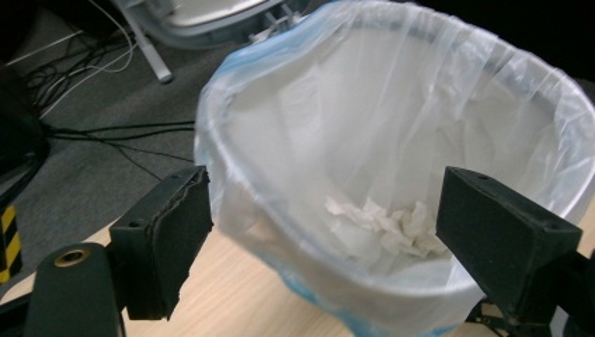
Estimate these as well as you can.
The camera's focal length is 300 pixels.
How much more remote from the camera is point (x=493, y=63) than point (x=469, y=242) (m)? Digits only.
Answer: 0.11
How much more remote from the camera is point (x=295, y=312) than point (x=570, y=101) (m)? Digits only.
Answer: 0.18
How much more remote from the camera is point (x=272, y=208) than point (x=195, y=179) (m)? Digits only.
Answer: 0.06
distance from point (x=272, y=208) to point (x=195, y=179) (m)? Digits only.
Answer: 0.07
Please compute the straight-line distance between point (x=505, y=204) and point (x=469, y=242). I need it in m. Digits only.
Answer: 0.02
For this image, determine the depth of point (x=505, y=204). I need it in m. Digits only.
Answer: 0.07
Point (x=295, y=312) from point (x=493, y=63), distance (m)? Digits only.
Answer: 0.30
